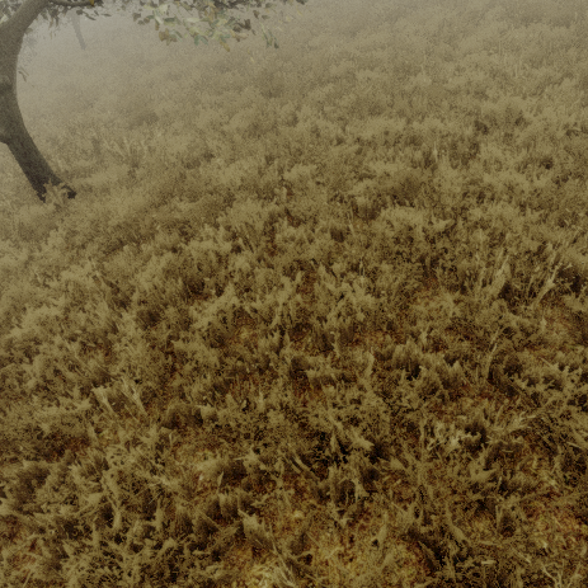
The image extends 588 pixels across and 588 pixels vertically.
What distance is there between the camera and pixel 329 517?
114 inches

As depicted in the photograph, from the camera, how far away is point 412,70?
296 inches

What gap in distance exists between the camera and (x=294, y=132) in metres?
6.29

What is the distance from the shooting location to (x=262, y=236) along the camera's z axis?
4.87 metres

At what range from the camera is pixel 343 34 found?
11.6m

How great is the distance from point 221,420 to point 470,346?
2227 millimetres

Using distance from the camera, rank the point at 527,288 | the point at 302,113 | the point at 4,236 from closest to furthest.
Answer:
the point at 527,288 → the point at 4,236 → the point at 302,113

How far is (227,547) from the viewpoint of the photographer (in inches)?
111

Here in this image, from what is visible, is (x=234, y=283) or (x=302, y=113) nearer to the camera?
(x=234, y=283)

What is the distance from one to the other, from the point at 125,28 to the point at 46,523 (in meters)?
27.4

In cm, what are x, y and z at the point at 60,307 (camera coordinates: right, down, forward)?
(-255, 14, 431)

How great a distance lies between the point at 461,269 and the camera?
158 inches

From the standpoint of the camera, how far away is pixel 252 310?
14.0 ft

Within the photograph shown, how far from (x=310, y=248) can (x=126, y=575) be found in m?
3.13

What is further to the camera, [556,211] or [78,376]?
[556,211]

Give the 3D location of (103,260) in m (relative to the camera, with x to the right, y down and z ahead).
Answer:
(-2.64, -0.48, 5.45)

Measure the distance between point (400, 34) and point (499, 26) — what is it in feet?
8.63

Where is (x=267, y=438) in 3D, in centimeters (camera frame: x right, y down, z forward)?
(-18, 92, 270)

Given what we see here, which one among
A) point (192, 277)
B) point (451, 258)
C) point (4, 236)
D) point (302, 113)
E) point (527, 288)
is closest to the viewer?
point (527, 288)

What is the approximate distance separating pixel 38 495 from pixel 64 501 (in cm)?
23

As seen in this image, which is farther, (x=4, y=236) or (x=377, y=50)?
(x=377, y=50)

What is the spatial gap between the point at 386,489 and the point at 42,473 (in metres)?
2.78

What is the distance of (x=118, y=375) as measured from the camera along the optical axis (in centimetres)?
389
